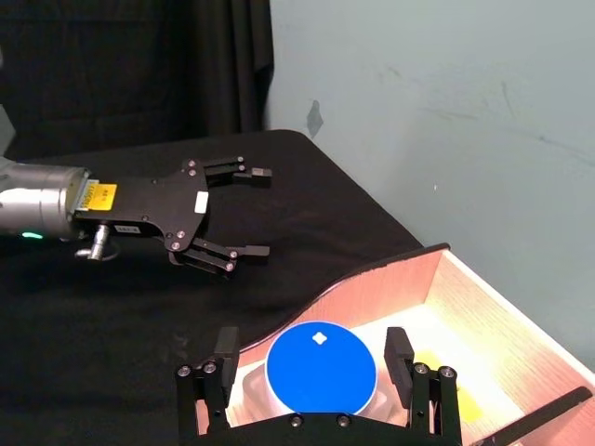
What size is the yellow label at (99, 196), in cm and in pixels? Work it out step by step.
Real size ≈ 2.2 cm
Edges: (83, 195), (113, 198)
Size in the image = √((113 − 83)² + (198 − 195)²) = 30 px
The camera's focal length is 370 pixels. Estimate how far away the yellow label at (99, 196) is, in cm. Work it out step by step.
Distance = focal length × real size / size in the image = 370 × 2.2 / 30 = 27.1 cm
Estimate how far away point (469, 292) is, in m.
0.236
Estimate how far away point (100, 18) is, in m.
0.701
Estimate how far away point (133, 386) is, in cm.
30.7
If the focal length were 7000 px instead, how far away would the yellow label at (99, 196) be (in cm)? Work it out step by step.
Distance = focal length × real size / size in the image = 7000 × 2.2 / 30 = 513.3 cm
